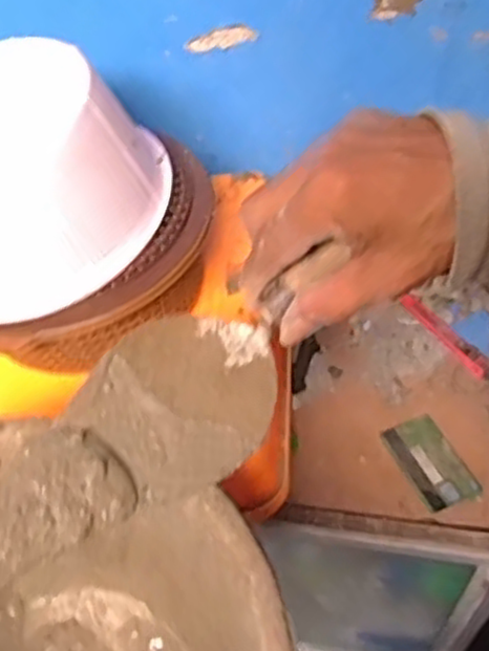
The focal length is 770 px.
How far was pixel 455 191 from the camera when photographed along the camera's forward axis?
30.7cm

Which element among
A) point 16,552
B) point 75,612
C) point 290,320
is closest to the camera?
point 16,552

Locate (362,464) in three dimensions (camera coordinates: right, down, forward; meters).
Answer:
(0.104, 0.122, 0.693)

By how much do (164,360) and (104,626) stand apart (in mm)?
204

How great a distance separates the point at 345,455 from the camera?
2.304ft

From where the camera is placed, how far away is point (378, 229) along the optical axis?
1.029 feet

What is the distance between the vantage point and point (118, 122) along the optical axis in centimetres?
52.8

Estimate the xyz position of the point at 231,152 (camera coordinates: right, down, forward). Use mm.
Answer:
(-13, -172, 753)

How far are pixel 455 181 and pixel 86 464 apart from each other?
0.20m

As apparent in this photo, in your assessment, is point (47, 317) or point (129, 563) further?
point (47, 317)

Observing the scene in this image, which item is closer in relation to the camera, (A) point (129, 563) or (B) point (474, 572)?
(A) point (129, 563)

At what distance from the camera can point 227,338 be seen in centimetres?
39.9

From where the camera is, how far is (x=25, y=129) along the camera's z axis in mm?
499

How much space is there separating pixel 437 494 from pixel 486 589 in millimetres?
93

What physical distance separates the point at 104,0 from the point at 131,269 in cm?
25.9

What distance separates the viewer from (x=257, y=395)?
38.9cm

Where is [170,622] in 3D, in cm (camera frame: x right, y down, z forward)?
(-4.4, 17.2, 46.0)

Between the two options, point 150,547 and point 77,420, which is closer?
point 77,420

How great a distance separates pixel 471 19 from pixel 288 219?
0.38 meters

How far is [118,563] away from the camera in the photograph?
471 mm

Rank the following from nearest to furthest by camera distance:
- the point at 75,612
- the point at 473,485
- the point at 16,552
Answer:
the point at 16,552, the point at 75,612, the point at 473,485

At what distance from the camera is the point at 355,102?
2.253 feet

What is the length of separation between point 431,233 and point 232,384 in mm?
129
